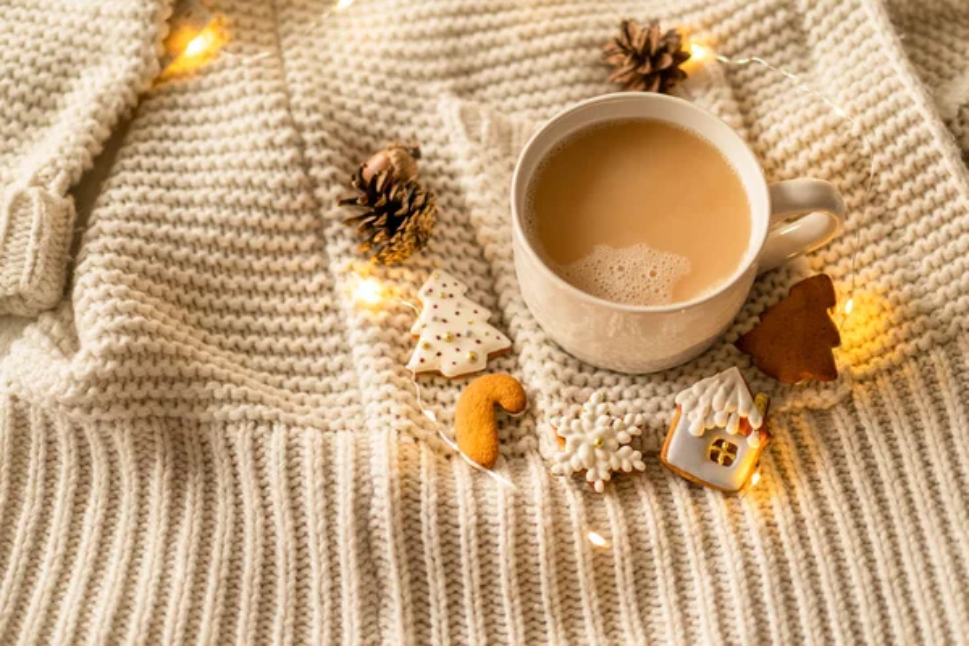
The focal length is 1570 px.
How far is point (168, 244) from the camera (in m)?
0.60
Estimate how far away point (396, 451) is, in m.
0.58
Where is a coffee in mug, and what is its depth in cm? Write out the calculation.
Position in the image: (650, 225)
Opposite edges: (514, 247), (840, 202)
Span in pixels = √((840 − 514)² + (247 − 202)²) = 329 px
Real span ≈ 11.9 cm
Depth = focal length × real span / span in pixels = 1570 × 11.9 / 329 = 56.8 cm
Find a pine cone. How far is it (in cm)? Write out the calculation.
Position in the image: (391, 215)
Opposite edges: (360, 165), (414, 252)
Span in pixels = √((414 − 360)² + (252 − 165)²) = 102 px
Real span ≈ 3.9 cm
Depth = focal length × real span / span in pixels = 1570 × 3.9 / 102 = 60.0 cm
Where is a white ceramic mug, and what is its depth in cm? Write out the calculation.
Position in the image: (690, 318)
Opposite edges: (528, 306), (826, 183)
Span in pixels = √((826 − 528)² + (306 − 183)²) = 322 px
Real span ≈ 11.4 cm
Depth = focal length × real span / span in pixels = 1570 × 11.4 / 322 = 55.6 cm
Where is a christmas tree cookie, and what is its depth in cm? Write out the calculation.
Position in the image: (453, 331)
Opposite edges: (432, 275), (469, 373)
Span in pixels = √((469 − 432)² + (373 − 275)²) = 105 px
Real span ≈ 4.0 cm
Depth = focal length × real span / span in pixels = 1570 × 4.0 / 105 = 59.8 cm
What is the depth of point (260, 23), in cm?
63.0
